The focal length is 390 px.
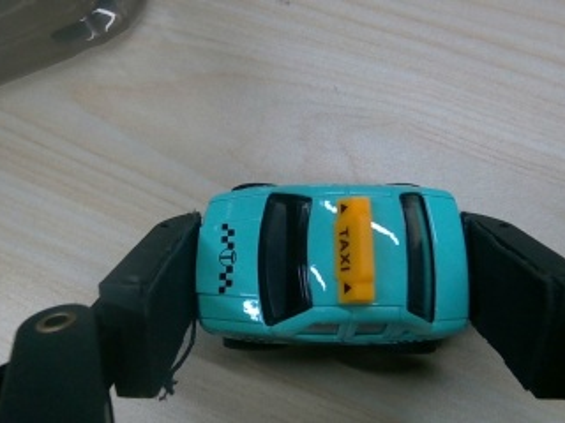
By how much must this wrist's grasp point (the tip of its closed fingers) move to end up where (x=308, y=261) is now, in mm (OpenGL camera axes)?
(-8, -3, 40)

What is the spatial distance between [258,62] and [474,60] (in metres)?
0.07

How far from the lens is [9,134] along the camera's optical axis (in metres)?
0.12

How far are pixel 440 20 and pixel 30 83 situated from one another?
0.14 meters

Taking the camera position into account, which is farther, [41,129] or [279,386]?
[41,129]

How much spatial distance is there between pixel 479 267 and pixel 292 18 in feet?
0.33

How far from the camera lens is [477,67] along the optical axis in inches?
4.87

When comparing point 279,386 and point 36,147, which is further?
point 36,147

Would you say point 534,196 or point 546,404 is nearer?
point 546,404

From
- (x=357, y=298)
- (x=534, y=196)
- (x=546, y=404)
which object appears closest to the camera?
(x=357, y=298)

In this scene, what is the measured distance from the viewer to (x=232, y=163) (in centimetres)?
11.9

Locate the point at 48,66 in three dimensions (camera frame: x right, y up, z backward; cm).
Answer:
(-7.8, 4.9, -13.0)

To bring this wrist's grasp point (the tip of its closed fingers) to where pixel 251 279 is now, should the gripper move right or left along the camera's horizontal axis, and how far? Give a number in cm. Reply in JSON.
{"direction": "left", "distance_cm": 1.8}

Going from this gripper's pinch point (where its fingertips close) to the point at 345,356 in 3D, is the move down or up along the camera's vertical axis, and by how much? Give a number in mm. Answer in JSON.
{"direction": "down", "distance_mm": 33}

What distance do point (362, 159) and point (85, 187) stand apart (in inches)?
3.36

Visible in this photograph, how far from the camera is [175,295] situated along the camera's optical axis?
0.07 metres

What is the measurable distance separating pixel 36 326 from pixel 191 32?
0.347 ft

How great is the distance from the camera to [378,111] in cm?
12.1

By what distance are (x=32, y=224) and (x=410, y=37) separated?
134 mm

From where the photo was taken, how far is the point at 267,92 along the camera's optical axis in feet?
0.41

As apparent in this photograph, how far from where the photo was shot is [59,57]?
13.0cm

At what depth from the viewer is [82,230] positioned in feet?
0.38

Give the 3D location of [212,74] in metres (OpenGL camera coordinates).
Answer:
(-0.023, 0.045, -0.127)

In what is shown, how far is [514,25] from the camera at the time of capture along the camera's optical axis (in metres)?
0.13

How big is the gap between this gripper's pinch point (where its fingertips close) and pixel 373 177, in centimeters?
2.3

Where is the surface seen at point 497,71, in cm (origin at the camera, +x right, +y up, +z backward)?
(7.0, 4.6, -12.3)

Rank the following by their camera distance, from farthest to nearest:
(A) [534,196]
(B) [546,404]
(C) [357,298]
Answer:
(A) [534,196] → (B) [546,404] → (C) [357,298]
